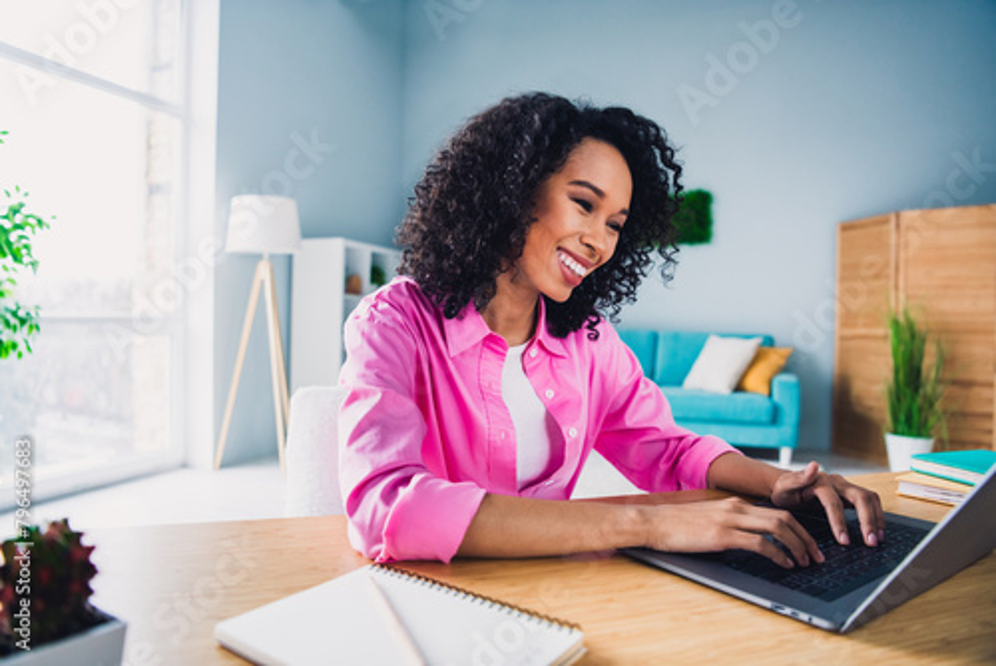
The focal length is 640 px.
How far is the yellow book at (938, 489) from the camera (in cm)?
108.3
